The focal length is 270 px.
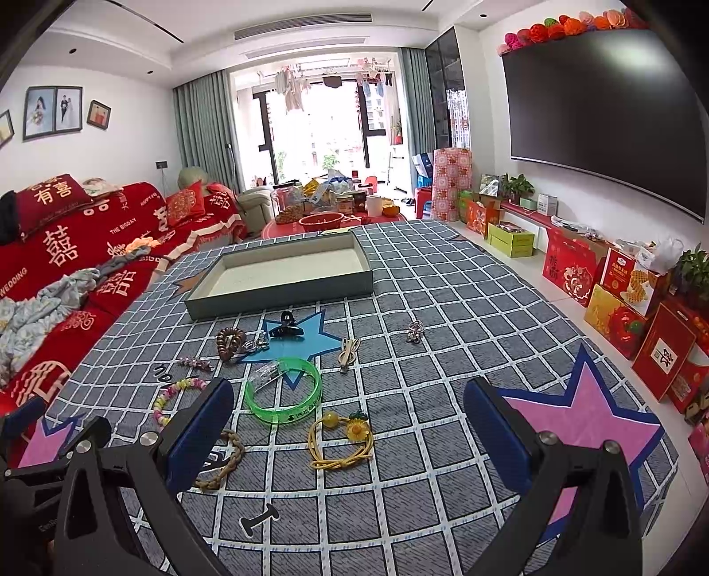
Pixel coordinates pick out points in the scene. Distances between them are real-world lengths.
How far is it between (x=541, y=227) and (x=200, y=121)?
3.946m

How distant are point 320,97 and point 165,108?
99.92 inches

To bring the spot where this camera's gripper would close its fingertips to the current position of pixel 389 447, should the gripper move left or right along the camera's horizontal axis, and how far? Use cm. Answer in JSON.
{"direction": "right", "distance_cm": 3.1}

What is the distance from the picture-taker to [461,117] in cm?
222.7

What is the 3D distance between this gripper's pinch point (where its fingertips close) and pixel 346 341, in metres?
0.174

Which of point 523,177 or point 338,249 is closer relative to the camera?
point 338,249

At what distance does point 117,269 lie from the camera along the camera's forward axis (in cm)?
104.8

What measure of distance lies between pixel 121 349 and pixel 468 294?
0.550 metres

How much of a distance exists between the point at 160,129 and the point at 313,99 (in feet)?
8.566

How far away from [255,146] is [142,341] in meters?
4.716

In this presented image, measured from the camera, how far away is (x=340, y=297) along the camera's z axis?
1.279ft

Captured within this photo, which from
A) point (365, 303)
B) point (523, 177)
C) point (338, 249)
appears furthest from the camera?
point (523, 177)

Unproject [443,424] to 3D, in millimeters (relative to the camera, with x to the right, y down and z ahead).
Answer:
(77, 98, 195)

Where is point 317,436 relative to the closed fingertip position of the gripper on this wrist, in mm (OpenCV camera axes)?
(-25, 71, 70)

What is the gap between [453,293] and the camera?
0.367m

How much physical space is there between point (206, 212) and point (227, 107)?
6.026ft

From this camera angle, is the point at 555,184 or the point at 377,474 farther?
the point at 555,184

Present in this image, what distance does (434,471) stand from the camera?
16.1 cm

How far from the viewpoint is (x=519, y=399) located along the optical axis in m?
0.198

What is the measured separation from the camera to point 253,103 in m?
3.618

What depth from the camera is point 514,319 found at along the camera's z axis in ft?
0.972

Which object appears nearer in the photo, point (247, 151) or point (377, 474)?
point (377, 474)

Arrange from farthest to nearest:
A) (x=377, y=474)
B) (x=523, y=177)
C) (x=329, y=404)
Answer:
1. (x=523, y=177)
2. (x=329, y=404)
3. (x=377, y=474)

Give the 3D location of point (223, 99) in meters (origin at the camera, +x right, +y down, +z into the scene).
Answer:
(-1.598, -2.619, 2.511)

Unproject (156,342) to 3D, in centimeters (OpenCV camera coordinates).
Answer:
(-28.7, 6.0, 33.4)

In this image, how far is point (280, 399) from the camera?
0.239m

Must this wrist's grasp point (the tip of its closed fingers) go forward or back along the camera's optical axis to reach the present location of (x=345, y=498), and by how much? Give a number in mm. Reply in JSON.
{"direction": "forward", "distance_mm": 22}
